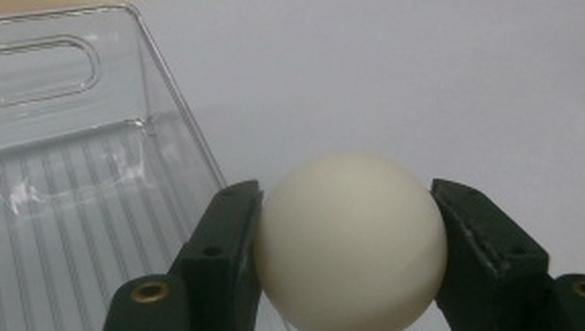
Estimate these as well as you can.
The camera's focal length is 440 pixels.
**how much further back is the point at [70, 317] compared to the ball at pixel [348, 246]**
4.7 inches

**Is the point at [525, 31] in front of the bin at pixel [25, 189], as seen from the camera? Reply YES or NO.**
NO

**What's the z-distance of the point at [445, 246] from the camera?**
3.0 inches

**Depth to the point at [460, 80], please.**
13.0 inches

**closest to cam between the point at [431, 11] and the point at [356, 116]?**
the point at [356, 116]

